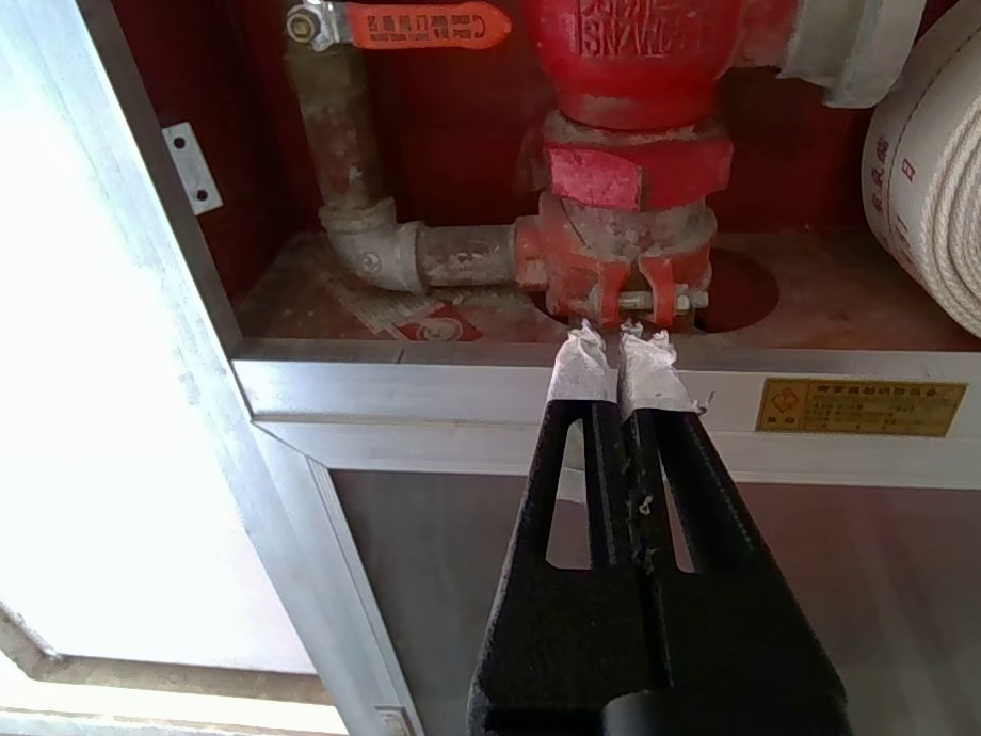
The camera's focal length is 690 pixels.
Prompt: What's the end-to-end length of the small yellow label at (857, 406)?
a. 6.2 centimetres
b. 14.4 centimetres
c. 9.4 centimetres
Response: c

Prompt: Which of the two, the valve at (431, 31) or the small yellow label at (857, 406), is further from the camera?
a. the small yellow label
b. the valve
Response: a

